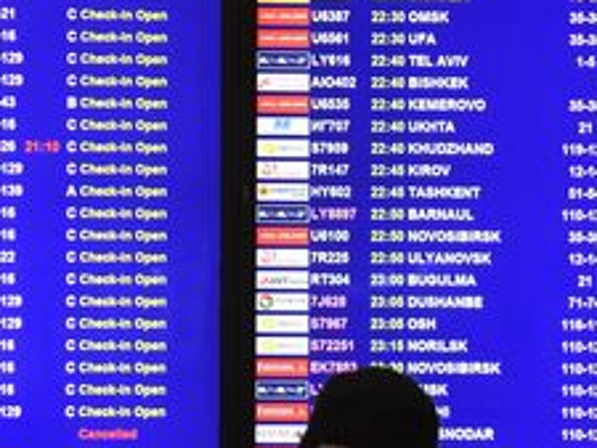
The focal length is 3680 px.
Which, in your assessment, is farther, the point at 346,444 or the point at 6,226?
the point at 6,226

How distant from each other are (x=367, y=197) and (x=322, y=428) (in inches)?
155

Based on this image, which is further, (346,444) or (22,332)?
(22,332)

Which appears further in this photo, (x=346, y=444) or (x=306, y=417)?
(x=306, y=417)

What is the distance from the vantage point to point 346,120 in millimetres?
10360

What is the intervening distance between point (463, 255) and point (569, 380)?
457mm

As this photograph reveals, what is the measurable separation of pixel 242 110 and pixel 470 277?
790mm

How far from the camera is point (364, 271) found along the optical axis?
1032 centimetres

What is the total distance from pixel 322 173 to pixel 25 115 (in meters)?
0.85

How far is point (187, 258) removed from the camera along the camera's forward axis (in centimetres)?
1030

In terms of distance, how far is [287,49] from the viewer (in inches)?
408

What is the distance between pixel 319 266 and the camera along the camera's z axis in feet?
33.9

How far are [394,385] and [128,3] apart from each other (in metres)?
4.04

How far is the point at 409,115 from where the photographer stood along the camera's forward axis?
33.9 feet

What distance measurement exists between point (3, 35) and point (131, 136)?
452 millimetres

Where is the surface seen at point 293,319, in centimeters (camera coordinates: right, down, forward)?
(-1, 27, 1028)

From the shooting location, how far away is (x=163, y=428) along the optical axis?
10255mm

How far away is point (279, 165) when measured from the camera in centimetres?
1033

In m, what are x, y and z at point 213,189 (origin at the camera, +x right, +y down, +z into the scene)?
(-0.24, -0.10, 10.33)

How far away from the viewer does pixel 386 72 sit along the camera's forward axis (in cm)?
1037

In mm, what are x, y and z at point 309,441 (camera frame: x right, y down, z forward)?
(19, 382, 6464)
